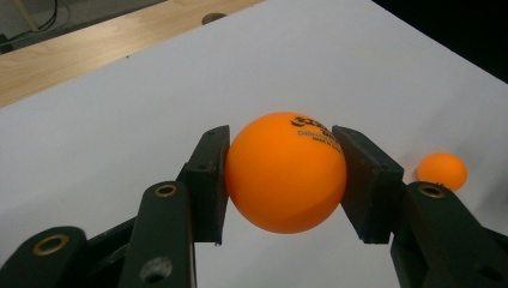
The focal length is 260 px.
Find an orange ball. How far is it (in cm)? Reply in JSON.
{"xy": [284, 169], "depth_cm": 8.0}
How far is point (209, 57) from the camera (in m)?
0.323
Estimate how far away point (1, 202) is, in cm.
21.0
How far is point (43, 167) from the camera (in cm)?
22.8
